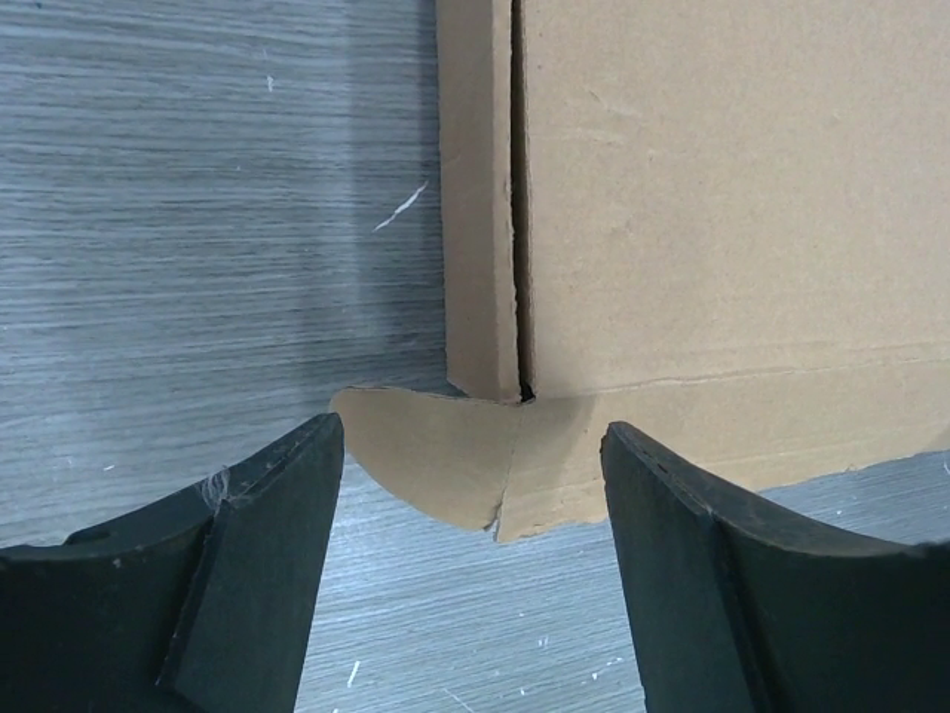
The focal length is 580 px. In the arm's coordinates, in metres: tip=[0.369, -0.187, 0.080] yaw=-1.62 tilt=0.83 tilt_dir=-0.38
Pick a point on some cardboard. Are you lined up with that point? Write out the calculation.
Cardboard: at (698, 208)
Spot straight below the gripper: (461, 421)
Gap right in the picture ≈ 0.068 m
Gap up in the picture ≈ 0.058 m
Picture right, in the arm's axes = (cos(yaw), sin(yaw)) = (cos(-1.62), sin(-1.62)) = (-0.049, -0.999)
Picture up, in the arm's axes = (-sin(yaw), cos(yaw)) = (0.999, -0.049)
Move = gap right × picture right + gap up × picture up = 0.068 × (-0.049, -0.999) + 0.058 × (0.999, -0.049) = (0.055, -0.071) m
New position = tip + move = (0.369, -0.187) + (0.055, -0.071) = (0.424, -0.258) m
Length of the move = √(0.055² + (-0.071)²) = 0.090 m
Lined up (within 0.02 m)? 0.090 ≥ 0.02, so no
